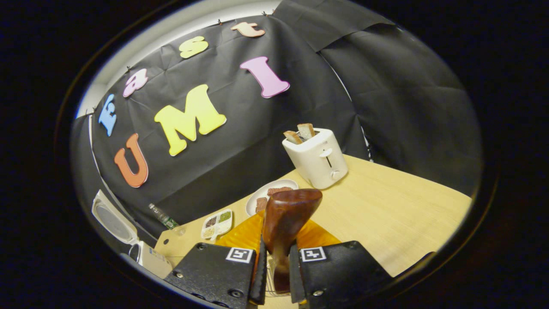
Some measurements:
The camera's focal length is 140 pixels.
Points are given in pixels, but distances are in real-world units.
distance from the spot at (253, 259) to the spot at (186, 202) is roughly 72.6 centimetres
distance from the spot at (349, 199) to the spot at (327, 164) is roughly 12.0 centimetres
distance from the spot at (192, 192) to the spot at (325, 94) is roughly 95.4 centimetres
